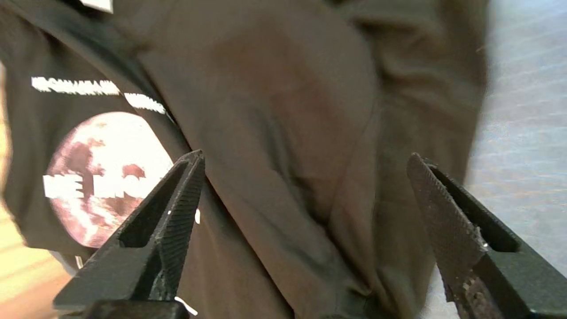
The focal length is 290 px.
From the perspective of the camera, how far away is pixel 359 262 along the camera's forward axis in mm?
165

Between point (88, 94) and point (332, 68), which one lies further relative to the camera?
point (88, 94)

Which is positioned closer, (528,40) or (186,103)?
(528,40)

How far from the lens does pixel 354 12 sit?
15.0 centimetres

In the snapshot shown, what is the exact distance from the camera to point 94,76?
0.211 meters

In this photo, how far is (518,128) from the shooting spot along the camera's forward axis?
0.129 metres

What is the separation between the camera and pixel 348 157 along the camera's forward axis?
161 millimetres

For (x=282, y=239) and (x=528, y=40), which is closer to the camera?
(x=528, y=40)

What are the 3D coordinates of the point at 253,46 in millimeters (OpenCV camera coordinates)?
(-19, -68, 168)

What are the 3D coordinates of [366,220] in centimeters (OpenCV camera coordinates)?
(4.5, 3.4, 15.9)

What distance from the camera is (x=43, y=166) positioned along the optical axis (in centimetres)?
23.4

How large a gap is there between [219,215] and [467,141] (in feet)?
0.480

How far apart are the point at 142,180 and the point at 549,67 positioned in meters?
0.246

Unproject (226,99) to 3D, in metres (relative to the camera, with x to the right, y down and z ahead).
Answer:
(-0.037, -0.039, 0.180)

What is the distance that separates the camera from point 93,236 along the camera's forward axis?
23.6 centimetres

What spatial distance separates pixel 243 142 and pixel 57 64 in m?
0.165

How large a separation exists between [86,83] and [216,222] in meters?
0.148

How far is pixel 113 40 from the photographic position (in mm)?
199

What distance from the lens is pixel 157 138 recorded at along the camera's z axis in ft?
0.644

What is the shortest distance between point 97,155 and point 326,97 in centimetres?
18.3

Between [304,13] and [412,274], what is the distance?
0.517 ft
